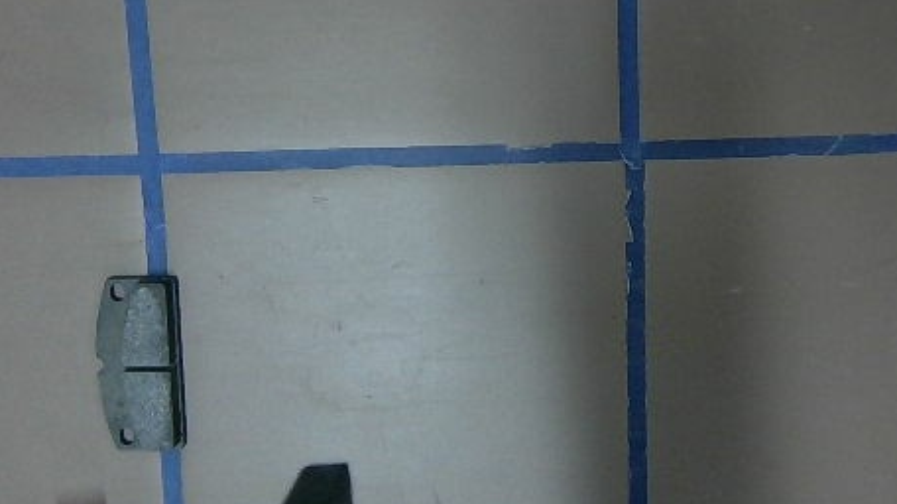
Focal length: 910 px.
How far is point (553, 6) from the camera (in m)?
0.45
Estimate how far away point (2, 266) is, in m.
0.46
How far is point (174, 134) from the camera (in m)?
0.45
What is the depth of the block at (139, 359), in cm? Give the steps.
Actual size ~ 9.0 cm
Opposite edges: (134, 277), (145, 452)
Size in the image = sqrt((145 - 134)**2 + (452 - 277)**2) = 175 px
Depth = focal length * actual size / size in the image = 910 * 9.0 / 175 = 46.8 cm
